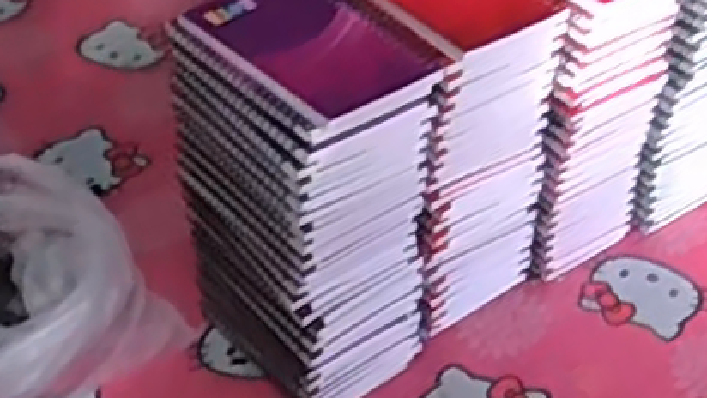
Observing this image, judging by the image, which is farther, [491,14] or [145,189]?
[145,189]

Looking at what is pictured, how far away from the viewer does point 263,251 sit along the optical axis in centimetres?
63.1

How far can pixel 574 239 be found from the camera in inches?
30.43

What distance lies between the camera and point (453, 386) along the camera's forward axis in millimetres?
707

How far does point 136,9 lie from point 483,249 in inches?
19.72

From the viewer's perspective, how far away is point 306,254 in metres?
0.601

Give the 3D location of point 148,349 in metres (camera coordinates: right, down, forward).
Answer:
(-0.135, 0.100, 0.727)

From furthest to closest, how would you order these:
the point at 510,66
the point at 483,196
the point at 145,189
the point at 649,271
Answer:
the point at 145,189, the point at 649,271, the point at 483,196, the point at 510,66

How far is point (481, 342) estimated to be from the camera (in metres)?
0.739

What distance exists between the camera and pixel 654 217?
2.654 ft

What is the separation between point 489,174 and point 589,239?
151 mm

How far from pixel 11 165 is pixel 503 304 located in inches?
14.58

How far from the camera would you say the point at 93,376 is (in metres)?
0.713

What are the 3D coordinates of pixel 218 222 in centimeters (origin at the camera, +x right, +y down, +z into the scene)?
(-8.3, 1.4, 67.6)

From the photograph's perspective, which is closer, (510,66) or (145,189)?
(510,66)

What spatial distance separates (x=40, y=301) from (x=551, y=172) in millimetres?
343

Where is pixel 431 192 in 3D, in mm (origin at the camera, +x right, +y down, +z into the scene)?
(48, -4, 647)

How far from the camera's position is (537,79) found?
645 millimetres

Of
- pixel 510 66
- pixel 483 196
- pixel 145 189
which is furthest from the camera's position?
pixel 145 189

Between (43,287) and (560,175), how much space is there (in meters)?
0.347

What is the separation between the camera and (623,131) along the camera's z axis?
0.728 meters

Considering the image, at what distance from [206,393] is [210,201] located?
0.135 metres

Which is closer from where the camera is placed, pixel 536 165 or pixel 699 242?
pixel 536 165
